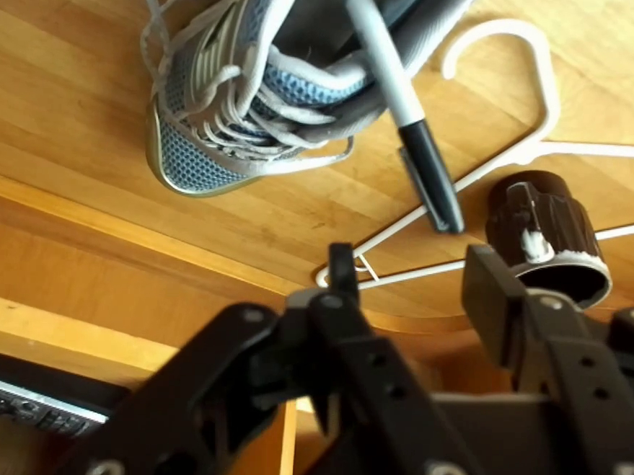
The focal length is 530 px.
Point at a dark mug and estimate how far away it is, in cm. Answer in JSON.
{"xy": [568, 226], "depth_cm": 34.6}
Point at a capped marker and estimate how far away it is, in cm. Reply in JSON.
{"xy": [382, 54], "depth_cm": 21.1}
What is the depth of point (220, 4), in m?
0.272
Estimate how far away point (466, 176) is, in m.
0.395
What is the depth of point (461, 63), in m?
0.322
